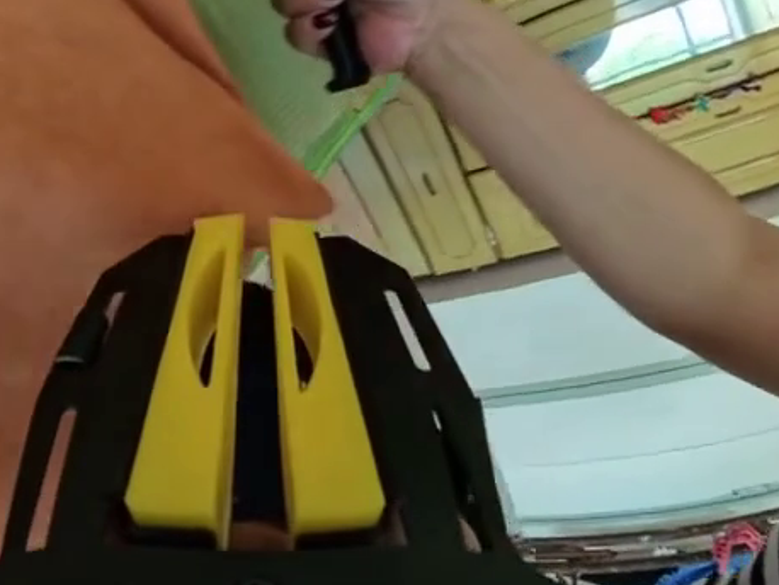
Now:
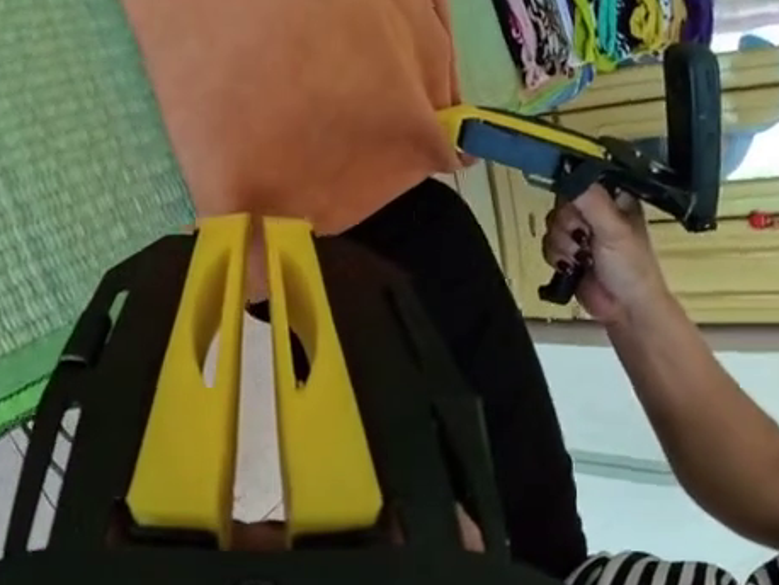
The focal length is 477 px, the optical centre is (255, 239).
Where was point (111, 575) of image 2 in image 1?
on the gripper
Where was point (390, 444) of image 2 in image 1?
on the gripper
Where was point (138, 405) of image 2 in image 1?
on the gripper
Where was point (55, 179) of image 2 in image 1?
out of view
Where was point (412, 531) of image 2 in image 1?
on the gripper
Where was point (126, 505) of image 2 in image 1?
on the gripper
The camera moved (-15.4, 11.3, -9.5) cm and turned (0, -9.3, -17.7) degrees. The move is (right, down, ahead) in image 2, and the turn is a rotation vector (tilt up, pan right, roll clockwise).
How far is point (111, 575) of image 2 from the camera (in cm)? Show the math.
Same point in image 1: it moves with the camera, so can't triangulate
Depth by eye ~ 4.9 cm
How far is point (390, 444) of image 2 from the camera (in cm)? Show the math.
Same point in image 1: it moves with the camera, so can't triangulate
Depth by eye ~ 7.1 cm
